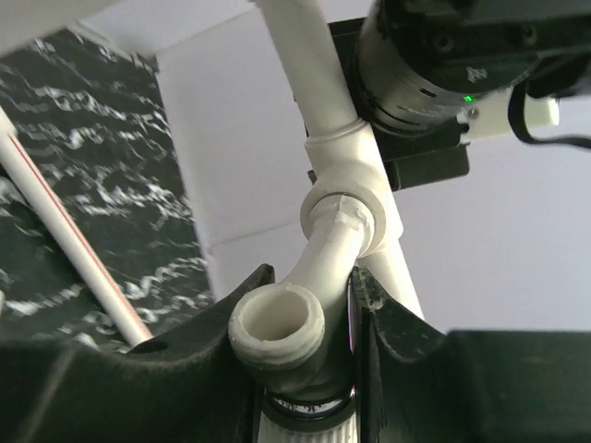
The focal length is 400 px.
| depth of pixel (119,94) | 0.675 meters |
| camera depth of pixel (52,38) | 0.576 meters |
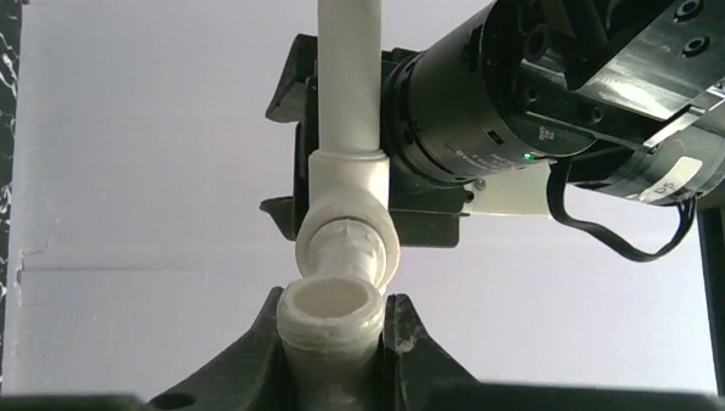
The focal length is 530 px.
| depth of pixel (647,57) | 0.137 meters |
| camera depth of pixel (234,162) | 0.732 meters |
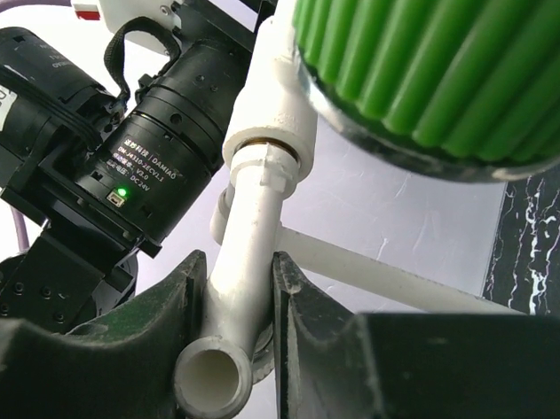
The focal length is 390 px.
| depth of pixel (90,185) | 0.175 meters |
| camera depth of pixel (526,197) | 0.565 meters |
